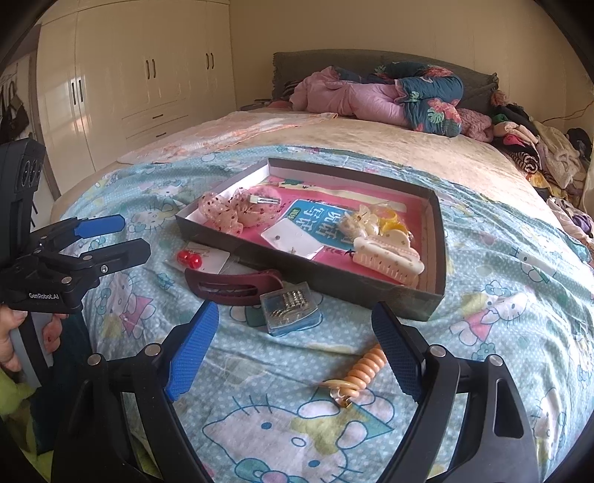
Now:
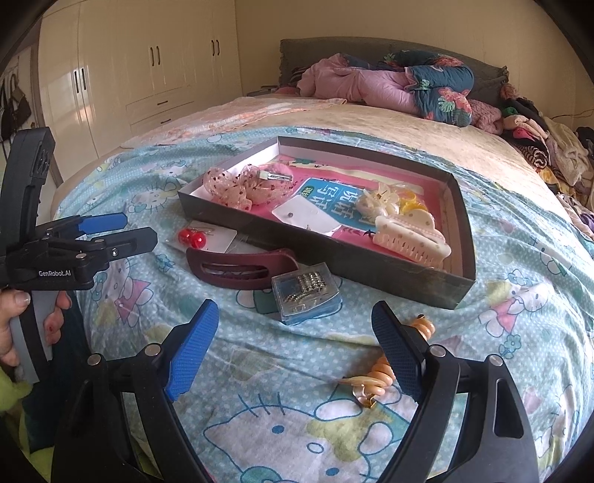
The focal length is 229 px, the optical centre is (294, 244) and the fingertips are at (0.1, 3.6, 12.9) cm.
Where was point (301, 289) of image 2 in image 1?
[285, 305]
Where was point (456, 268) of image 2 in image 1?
[431, 283]
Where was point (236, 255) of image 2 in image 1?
[229, 275]
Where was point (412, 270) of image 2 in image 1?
[383, 288]
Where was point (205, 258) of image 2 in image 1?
[202, 277]
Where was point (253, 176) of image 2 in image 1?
[244, 199]
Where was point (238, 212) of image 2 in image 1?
[230, 236]
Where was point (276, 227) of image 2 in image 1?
[264, 251]
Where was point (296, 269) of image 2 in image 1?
[281, 288]
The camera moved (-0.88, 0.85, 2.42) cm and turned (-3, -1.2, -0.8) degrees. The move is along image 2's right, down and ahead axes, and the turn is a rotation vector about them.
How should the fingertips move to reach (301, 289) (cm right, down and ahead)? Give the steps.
Match in image 1: (285, 305)
Lens distortion: small
Without the rotation = (285, 305) rotated by (3, 1.2, 0.8) degrees = (289, 292)
Shift in x = 289 - 301 = -12 px
Pixels from centre = 289 - 294 = -5 px
Depth = (focal length · move right - pixels from centre · move ahead) / shift = (229 · (-0.88) - (-5) · 2.42) / (-12) = (-201.52 - (-12.1)) / (-12) = -189.42 / (-12) = 15.8 cm
Right of the camera = (x - centre x) · depth / focal length = (301 - 294) · 15.8 / 229 = 0.5 cm
Down from the camera = (y - centre y) · depth / focal length = (289 - 244) · 15.8 / 229 = 3.1 cm
Offset = (right, down, depth) - fingertips = (0.5, 3.1, 15.8) - (0.1, 3.6, 12.9) = (0.4, -0.5, 2.9) cm
Between the fingers? no
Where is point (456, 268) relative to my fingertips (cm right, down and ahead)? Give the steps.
Match in image 1: (431, 283)
Lens distortion: too large to triangulate
Estimated depth ≈ 16.7 cm
Right of the camera ≈ 14.6 cm
Down from the camera ≈ 2.2 cm
Offset = (right, down, depth) - fingertips = (14.6, 2.2, 16.7) - (0.1, 3.6, 12.9) = (14.5, -1.4, 3.8) cm
Between the fingers? no
